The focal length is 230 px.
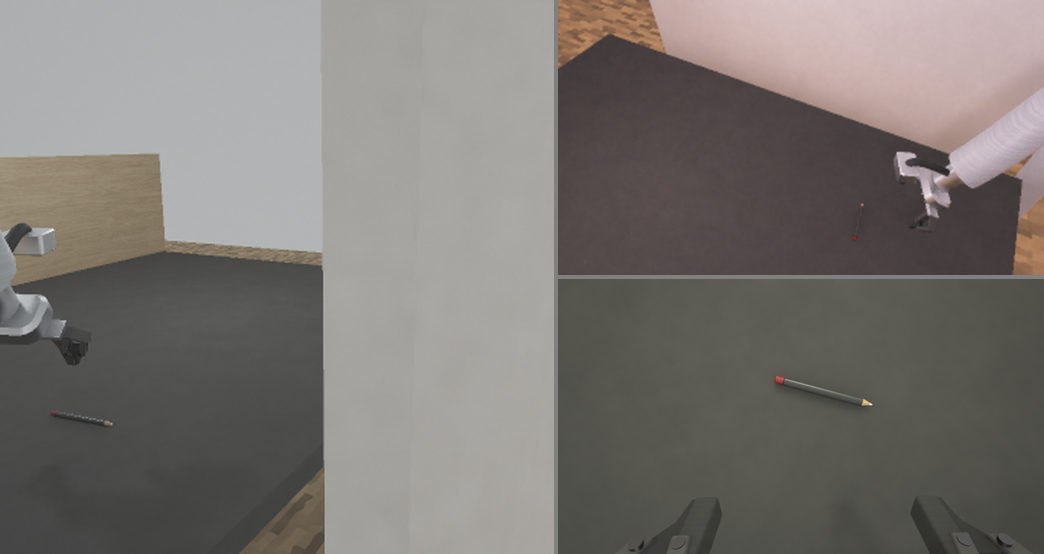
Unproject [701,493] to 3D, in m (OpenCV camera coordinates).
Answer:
(-0.094, 0.072, 0.216)

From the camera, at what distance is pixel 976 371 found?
0.731ft

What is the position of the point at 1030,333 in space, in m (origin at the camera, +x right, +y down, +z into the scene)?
(0.224, -0.081, 0.226)

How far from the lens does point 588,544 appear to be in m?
0.21

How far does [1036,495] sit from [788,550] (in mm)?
232

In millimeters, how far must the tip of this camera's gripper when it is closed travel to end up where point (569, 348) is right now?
295

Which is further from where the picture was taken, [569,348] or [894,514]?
[569,348]

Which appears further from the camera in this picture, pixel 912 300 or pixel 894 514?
pixel 912 300

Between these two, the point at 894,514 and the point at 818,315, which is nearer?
the point at 894,514

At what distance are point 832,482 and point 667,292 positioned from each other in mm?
253

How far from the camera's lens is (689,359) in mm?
230

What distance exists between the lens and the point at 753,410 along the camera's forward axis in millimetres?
223

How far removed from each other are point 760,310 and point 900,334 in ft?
0.47

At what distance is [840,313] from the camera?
23.2cm

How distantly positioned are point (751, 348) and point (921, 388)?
0.559 ft

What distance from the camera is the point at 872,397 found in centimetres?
22.2

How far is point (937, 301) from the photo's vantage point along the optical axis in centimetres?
23.1

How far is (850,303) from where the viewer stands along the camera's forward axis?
23.2 cm

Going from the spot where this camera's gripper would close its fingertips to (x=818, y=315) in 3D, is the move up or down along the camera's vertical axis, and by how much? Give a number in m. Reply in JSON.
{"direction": "up", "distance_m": 0.142}

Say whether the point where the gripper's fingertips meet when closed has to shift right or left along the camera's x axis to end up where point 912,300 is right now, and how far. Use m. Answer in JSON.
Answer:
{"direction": "right", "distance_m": 0.104}

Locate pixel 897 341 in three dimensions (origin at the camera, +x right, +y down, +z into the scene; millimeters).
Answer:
(96, -74, 227)

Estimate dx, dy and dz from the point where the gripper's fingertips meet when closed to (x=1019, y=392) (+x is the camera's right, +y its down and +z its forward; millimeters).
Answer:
(201, -64, 114)

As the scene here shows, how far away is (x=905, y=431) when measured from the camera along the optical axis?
218 mm

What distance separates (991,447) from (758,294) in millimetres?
270

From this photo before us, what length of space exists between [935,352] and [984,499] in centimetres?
14.4
